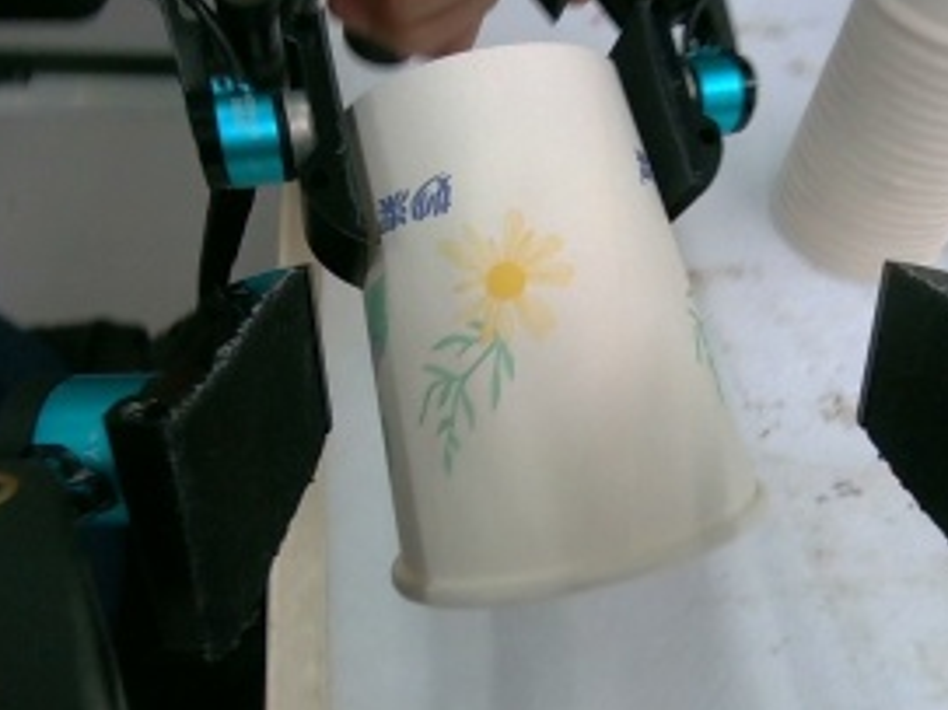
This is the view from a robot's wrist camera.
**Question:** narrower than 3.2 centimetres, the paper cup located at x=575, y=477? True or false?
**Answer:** False.

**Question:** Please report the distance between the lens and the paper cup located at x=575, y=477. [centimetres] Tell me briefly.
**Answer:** The paper cup located at x=575, y=477 is at a depth of 11.1 centimetres.

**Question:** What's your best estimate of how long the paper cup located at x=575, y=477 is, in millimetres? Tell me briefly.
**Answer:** The longest side of the paper cup located at x=575, y=477 is approximately 84 millimetres.

